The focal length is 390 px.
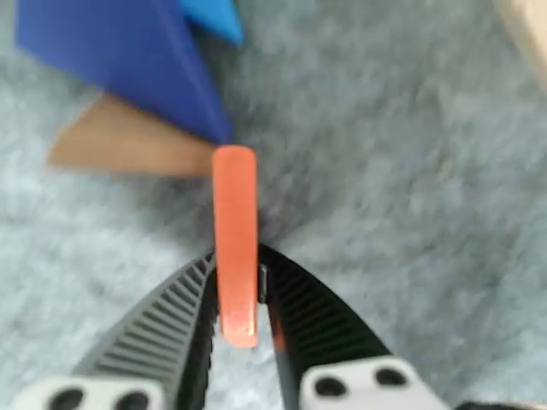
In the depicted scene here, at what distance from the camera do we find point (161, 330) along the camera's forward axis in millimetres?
89

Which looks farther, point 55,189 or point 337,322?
point 55,189

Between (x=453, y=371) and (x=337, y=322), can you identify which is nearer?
(x=337, y=322)

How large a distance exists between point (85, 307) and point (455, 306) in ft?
0.442

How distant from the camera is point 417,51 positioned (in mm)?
99

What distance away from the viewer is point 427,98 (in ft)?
0.345

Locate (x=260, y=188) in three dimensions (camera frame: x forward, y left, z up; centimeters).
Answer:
(11.5, 0.1, 0.4)

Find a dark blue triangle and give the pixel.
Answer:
(129,60)

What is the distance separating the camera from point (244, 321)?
0.375 ft

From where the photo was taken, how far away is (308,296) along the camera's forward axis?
102 millimetres

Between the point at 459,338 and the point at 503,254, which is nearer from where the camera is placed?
the point at 503,254

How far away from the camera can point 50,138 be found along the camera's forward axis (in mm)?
104

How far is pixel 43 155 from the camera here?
0.107 metres

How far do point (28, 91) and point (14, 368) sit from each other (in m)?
0.114

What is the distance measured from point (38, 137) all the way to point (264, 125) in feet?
0.199

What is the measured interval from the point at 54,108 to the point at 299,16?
0.066 metres

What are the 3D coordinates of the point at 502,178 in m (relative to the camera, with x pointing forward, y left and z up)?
(0.116, -0.071, 0.007)

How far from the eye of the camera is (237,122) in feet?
0.344
